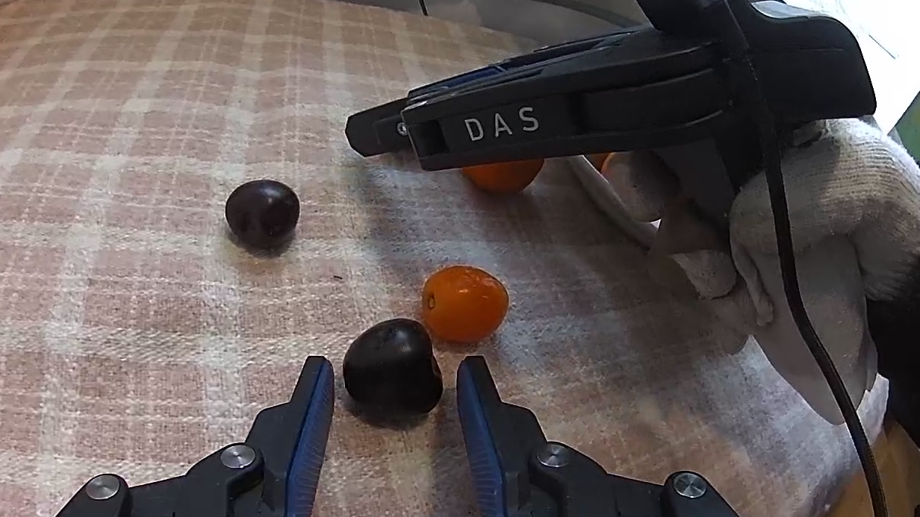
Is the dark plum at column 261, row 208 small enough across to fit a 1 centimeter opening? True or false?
False
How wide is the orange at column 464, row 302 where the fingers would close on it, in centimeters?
2.7 centimeters
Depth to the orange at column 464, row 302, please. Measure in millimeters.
135 millimeters
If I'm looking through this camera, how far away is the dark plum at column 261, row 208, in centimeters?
14.4 centimeters
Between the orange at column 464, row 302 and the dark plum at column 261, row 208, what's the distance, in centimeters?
7.1 centimeters
